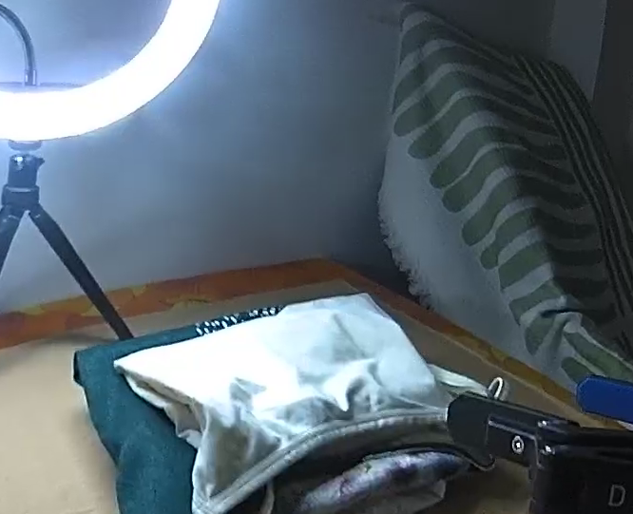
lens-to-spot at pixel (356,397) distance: 37.4 centimetres
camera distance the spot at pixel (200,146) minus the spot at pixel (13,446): 31.4 centimetres
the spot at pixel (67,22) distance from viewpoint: 46.3 centimetres
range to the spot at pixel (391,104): 84.8 centimetres
